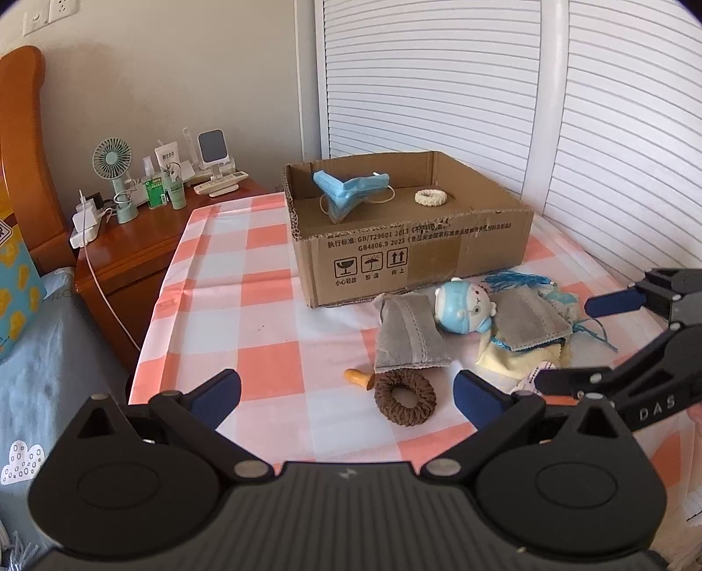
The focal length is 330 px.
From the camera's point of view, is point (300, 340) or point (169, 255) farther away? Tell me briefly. Point (169, 255), I'd say.
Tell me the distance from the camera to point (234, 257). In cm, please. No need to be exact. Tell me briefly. About 39cm.
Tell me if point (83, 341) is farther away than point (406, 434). Yep.
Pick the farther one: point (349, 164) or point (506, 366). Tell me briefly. Point (349, 164), by depth.
